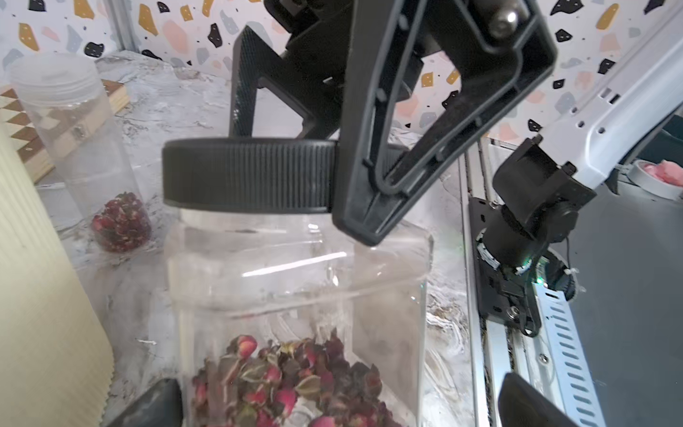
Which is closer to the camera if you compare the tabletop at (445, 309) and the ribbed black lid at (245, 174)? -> The ribbed black lid
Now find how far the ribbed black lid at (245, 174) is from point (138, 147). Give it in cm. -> 49.1 cm
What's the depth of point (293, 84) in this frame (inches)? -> 6.5 in
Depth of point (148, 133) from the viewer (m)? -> 0.505 m
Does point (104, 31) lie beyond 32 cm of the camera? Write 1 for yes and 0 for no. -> 1
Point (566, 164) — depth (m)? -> 0.313 m
